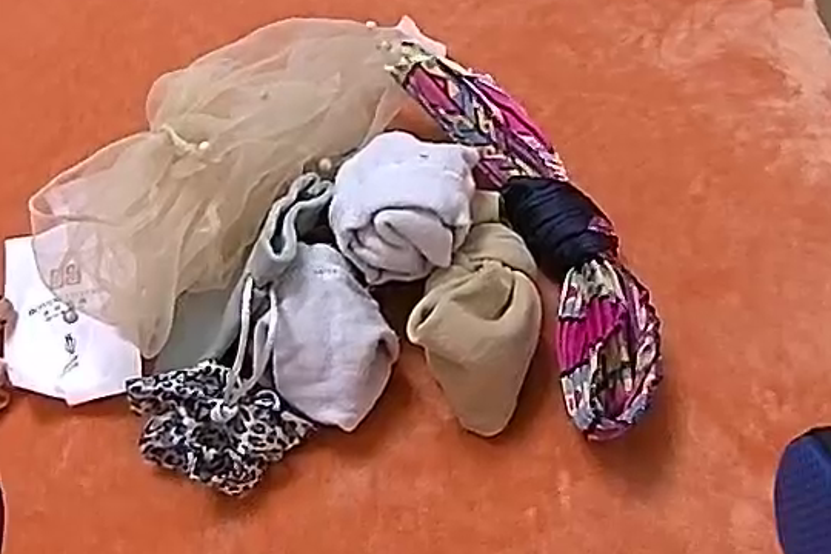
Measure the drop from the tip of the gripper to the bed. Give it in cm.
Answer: 20.4 cm.
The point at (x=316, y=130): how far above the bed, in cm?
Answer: 5.3 cm.
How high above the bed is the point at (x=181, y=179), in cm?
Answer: 6.8 cm.
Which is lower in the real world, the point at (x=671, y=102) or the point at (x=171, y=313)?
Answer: The point at (x=671, y=102).
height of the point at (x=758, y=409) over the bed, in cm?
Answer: 0.0 cm.
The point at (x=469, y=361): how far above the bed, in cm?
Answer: 4.1 cm.
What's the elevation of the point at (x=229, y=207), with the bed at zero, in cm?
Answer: 5.3 cm.
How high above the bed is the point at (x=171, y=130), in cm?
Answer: 8.3 cm.
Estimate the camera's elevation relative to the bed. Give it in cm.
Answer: 32.1 cm.
